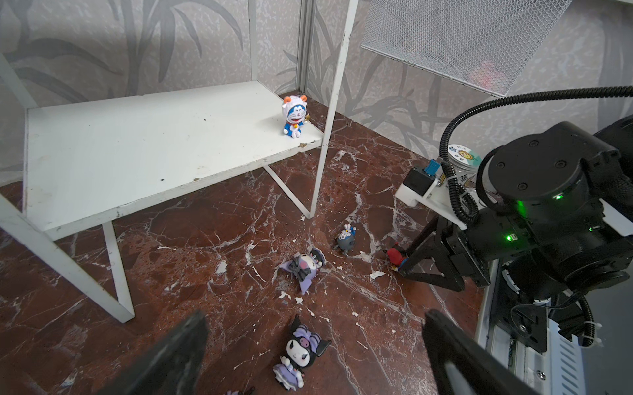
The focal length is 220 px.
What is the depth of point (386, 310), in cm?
32.7
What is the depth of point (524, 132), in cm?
52.9
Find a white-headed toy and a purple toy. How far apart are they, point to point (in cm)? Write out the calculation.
White-headed toy: at (293, 107), depth ~ 26.9 cm
Purple toy: at (304, 265), depth ~ 32.0 cm
Offset in the image plane ~ 19.4 cm
Depth offset = 32.0 - 26.9 = 5.1 cm
Total distance = sqrt(offset in the image plane**2 + depth offset**2) = sqrt(19.4**2 + 5.1**2) = 20.1 cm
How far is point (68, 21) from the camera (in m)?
0.370
